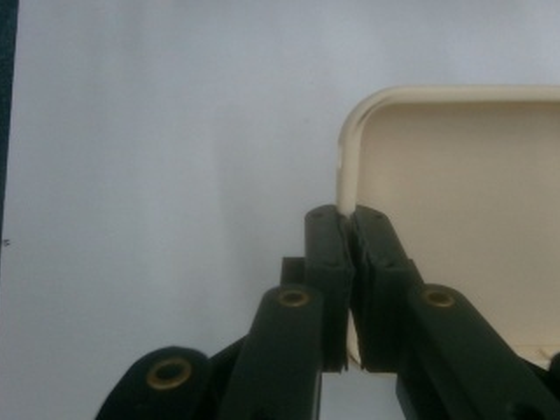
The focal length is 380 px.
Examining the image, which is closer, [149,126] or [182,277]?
[182,277]

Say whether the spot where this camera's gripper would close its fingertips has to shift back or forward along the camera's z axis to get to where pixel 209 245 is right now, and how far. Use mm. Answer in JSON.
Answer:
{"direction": "forward", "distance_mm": 70}

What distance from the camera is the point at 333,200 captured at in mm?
194

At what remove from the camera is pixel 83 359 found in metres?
0.162

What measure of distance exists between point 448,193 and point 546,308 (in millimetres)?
55

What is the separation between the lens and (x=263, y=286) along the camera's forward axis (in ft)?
0.583

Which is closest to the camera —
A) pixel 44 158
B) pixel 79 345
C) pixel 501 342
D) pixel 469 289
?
pixel 501 342

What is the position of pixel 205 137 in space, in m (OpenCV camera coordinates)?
(-0.038, -0.037, 0.197)

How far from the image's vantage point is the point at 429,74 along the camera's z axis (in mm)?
226

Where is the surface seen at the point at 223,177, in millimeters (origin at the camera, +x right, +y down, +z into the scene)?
(-28, -16, 192)

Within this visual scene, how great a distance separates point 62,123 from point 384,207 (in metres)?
0.161

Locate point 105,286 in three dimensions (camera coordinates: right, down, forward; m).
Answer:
(-0.076, 0.033, 0.172)

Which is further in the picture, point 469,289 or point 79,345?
point 79,345

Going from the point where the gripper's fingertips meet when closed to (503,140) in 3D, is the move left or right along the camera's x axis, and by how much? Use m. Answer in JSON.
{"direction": "right", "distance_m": 0.051}

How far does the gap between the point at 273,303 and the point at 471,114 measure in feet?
0.270

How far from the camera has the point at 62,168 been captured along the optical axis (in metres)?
0.185

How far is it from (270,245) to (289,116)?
2.84 inches

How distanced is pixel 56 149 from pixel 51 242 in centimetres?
4.5

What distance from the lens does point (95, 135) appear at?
0.192m

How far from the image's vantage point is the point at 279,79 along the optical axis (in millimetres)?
213

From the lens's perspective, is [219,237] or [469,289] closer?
[469,289]

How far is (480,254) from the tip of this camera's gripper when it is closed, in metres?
0.053

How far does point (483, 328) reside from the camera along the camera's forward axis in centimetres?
6.0

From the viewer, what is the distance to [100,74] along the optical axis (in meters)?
0.202

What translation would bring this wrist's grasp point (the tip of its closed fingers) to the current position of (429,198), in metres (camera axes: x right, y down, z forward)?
(0.032, -0.010, 0.009)

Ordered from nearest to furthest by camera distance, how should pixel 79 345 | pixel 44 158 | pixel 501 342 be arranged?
pixel 501 342 < pixel 79 345 < pixel 44 158

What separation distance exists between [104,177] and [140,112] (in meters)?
0.038
